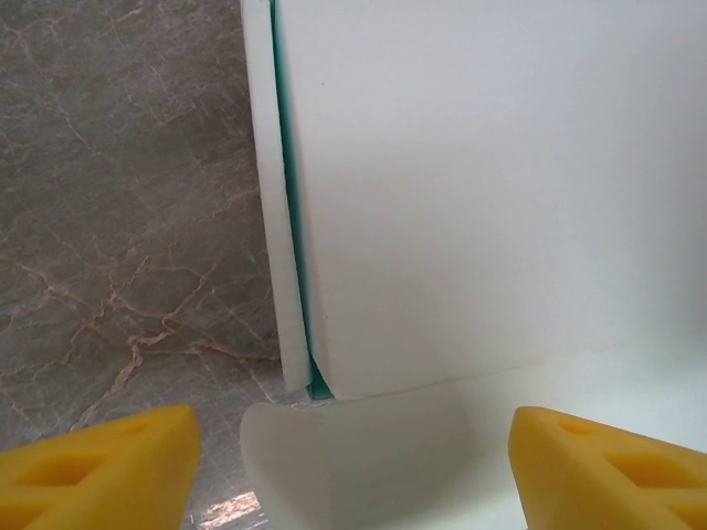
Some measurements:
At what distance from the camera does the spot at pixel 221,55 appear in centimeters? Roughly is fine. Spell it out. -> Fourteen centimetres.
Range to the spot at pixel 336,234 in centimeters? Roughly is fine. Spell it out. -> Ten centimetres.
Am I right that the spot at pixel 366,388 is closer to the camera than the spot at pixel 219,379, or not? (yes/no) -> Yes.
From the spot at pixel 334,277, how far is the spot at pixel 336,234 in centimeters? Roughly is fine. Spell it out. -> One centimetre.
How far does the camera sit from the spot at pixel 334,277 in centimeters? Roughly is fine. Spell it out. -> Ten centimetres.
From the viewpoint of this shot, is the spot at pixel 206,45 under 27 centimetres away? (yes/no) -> Yes.
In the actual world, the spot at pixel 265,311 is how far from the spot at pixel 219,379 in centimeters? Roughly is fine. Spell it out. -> Three centimetres.
